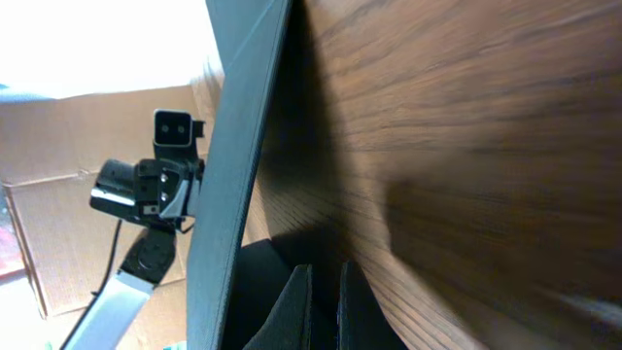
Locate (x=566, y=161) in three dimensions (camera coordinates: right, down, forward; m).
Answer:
(0.035, -0.002, 0.042)

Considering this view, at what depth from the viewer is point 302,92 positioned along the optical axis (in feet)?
0.406

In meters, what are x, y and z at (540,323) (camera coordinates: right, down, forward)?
(0.040, 0.026, 0.054)

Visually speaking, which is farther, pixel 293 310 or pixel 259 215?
pixel 259 215

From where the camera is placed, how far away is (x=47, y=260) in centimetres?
88.3

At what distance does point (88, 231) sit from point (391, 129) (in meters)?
1.077

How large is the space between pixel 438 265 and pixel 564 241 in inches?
1.28

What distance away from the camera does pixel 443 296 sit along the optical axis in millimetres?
77

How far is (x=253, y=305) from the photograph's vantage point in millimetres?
218

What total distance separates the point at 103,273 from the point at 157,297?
179mm

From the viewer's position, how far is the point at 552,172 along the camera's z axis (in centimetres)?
4.5

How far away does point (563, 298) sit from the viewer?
0.160 ft

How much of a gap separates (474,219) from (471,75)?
0.089 ft

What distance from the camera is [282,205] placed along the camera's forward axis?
21.9cm

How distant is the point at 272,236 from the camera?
0.301 meters

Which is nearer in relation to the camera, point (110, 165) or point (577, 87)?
point (577, 87)

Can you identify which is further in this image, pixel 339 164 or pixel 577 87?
pixel 339 164
